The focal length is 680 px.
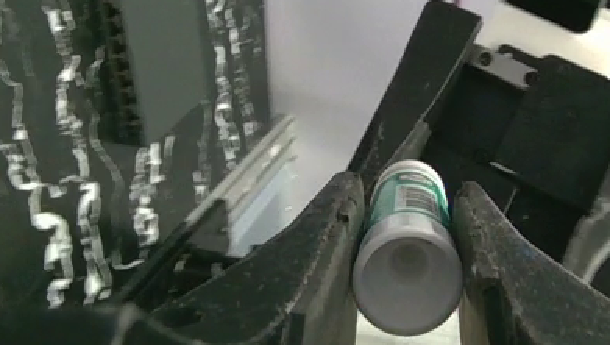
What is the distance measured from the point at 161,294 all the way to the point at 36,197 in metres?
0.193

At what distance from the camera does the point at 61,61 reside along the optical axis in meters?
0.499

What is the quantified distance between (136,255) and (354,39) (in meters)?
0.361

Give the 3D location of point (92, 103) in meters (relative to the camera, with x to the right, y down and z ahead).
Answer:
(-0.157, -0.054, 0.539)

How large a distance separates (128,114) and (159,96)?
0.100 ft

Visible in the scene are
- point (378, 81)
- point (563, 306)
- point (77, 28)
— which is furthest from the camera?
point (378, 81)

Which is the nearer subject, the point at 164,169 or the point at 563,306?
the point at 563,306

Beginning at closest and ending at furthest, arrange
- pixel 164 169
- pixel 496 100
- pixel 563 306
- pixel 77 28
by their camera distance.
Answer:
pixel 563 306, pixel 496 100, pixel 77 28, pixel 164 169

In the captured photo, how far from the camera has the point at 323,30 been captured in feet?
2.710

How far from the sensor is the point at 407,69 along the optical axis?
9.31 inches

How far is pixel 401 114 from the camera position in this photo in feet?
0.734

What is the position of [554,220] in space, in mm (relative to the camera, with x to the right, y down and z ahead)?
(92, 18, 240)

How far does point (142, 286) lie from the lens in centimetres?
64.4

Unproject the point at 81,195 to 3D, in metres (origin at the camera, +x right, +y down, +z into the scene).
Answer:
(-0.165, 0.016, 0.547)

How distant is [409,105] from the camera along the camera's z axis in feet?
0.745

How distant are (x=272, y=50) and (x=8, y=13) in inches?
17.66

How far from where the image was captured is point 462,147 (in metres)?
0.254

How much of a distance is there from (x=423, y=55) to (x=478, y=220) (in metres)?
0.140

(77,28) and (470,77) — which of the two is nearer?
(470,77)

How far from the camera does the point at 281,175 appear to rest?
0.924 meters

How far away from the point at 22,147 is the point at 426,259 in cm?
41.6

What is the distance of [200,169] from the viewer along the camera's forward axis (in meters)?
0.719

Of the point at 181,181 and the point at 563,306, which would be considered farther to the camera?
the point at 181,181
